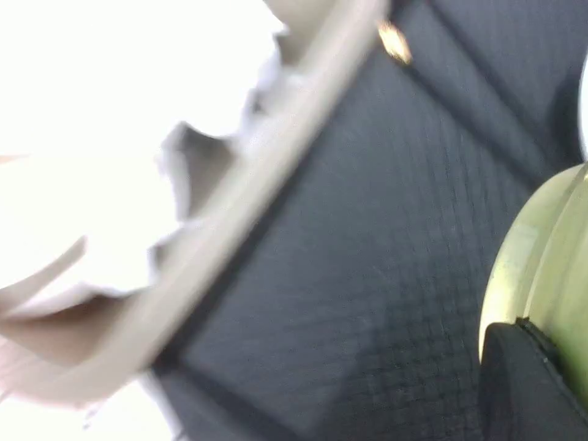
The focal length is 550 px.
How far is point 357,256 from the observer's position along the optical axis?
1.025 ft

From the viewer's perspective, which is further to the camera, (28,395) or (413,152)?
(413,152)

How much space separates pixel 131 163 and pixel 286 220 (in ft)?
0.281

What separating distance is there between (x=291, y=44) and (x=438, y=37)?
9.3cm

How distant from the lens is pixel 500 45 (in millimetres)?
343

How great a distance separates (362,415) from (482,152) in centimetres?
17.2

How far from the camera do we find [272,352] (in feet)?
0.976

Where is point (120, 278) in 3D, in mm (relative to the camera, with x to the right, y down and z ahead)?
(-86, 29, 283)

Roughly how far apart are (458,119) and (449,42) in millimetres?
48

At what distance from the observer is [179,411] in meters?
0.283

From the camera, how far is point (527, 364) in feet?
0.319

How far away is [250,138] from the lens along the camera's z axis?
12.03 inches

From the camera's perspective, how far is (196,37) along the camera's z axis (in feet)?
0.980

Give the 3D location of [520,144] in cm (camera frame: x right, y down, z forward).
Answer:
(14.1, -4.7, 33.9)

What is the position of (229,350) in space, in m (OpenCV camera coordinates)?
(-0.034, 0.068, 0.293)

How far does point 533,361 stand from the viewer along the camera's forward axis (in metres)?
0.097

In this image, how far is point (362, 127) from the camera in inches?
12.64

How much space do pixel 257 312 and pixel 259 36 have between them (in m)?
0.150

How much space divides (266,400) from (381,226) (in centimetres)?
11.5
